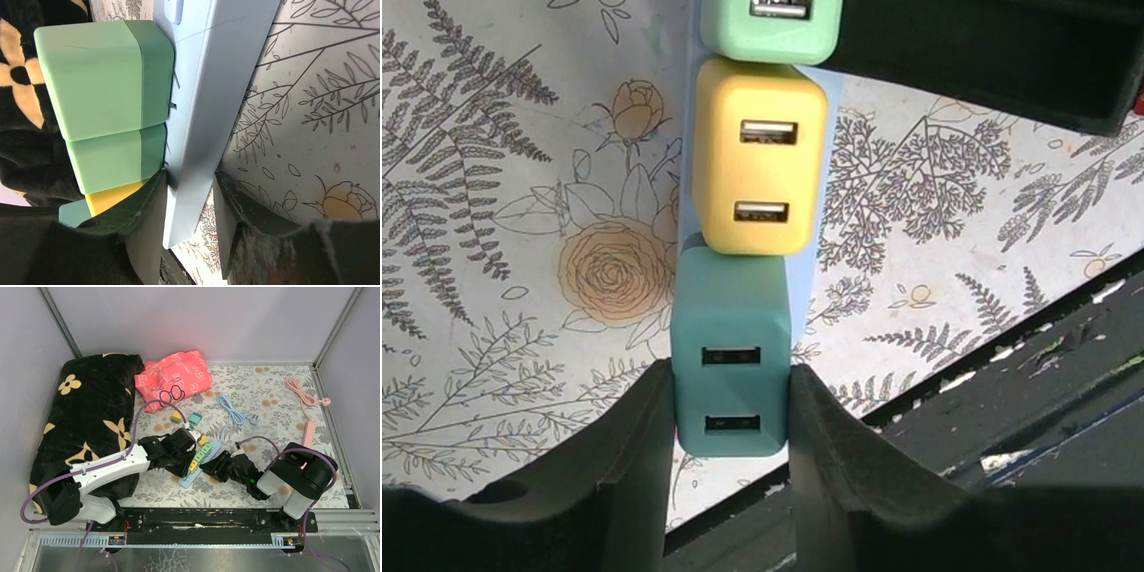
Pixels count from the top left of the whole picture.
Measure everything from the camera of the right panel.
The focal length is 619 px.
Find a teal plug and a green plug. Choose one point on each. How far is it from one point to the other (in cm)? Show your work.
Teal plug: pixel (732, 325), depth ≈ 12.6 cm
Green plug: pixel (774, 2), depth ≈ 12.1 cm
Offset in the image plane ≈ 6.4 cm
Depth offset = 12.6 - 12.1 = 0.5 cm
Straight-line distance = √(offset in the image plane² + depth offset²) = √(6.4² + 0.5²) = 6.4 cm
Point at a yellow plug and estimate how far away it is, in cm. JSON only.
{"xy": [754, 174], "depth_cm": 13.6}
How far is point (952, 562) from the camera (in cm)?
3.9
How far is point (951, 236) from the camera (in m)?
0.231
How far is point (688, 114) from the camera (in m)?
0.171
